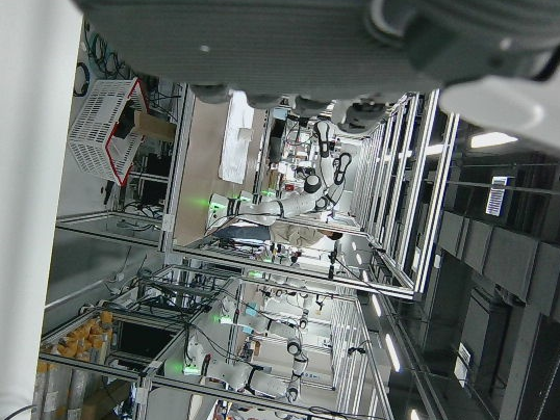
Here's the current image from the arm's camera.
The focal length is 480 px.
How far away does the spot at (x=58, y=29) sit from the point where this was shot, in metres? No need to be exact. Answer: 0.98 m
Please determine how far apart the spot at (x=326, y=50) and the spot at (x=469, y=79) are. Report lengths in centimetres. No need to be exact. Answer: 3 cm
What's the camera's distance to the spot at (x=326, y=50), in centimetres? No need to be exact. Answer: 10 cm
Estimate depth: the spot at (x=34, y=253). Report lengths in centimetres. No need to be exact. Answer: 102 cm
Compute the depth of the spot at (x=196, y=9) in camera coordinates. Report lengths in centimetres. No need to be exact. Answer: 9 cm
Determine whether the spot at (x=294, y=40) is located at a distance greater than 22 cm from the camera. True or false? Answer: false
